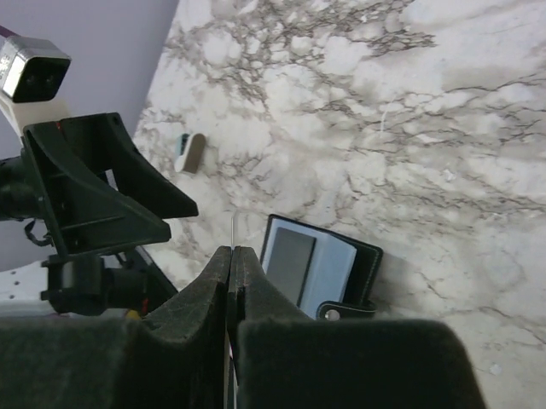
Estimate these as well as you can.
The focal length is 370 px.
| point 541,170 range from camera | 25.5 cm. |
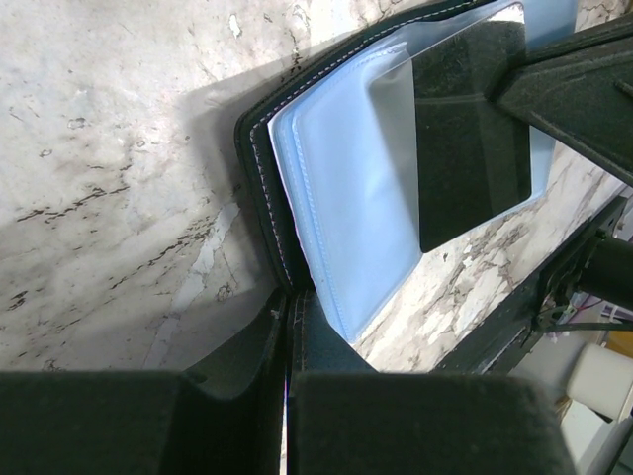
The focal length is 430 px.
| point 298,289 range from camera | 13.5 cm. |
